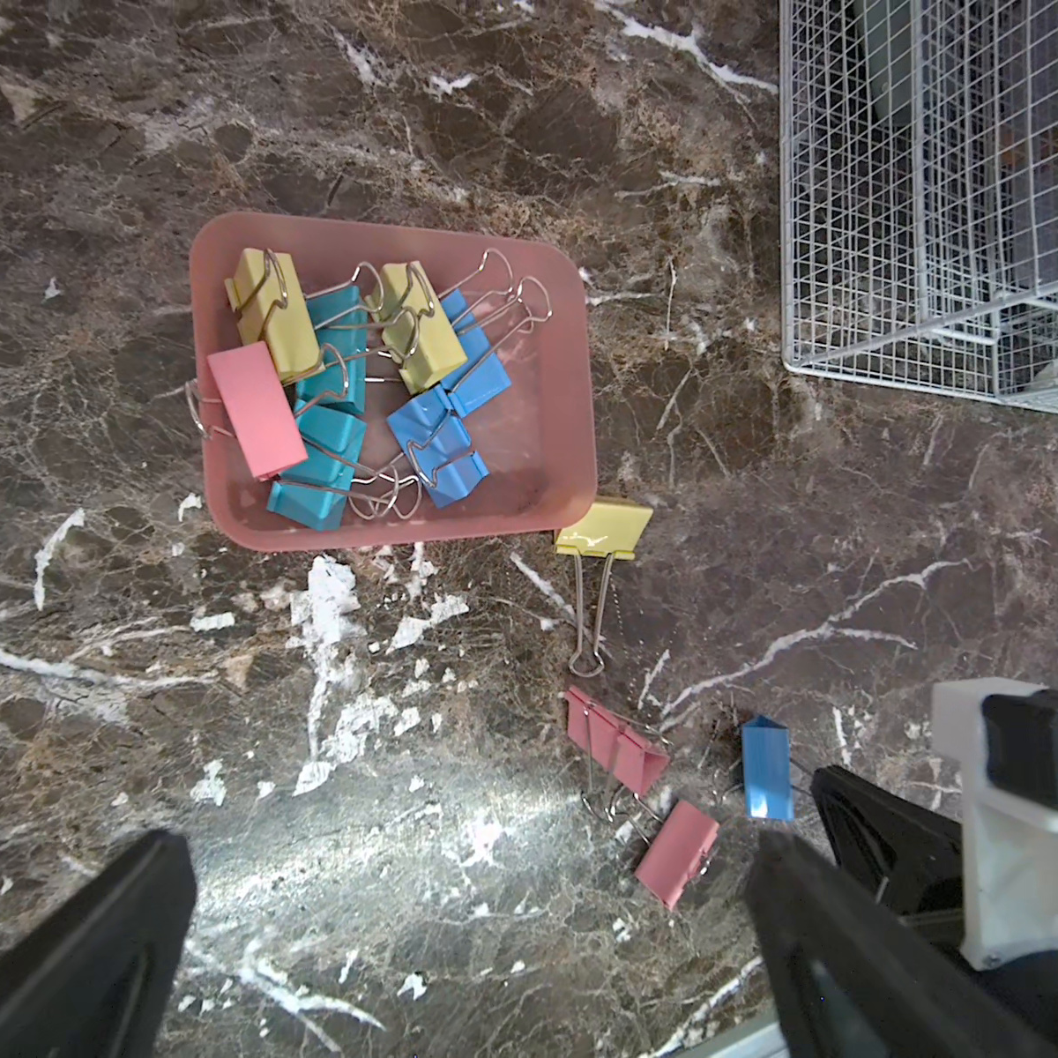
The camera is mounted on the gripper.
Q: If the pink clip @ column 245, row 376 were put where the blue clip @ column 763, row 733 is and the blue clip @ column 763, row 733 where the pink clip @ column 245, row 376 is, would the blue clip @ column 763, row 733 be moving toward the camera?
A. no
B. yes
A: B
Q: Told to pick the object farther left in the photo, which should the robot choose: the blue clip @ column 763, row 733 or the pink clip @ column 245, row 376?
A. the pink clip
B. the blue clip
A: A
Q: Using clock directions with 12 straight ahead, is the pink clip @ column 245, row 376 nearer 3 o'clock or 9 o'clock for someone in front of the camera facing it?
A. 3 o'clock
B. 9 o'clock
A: A
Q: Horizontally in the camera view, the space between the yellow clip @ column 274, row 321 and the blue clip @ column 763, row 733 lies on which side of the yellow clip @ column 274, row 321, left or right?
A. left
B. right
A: B
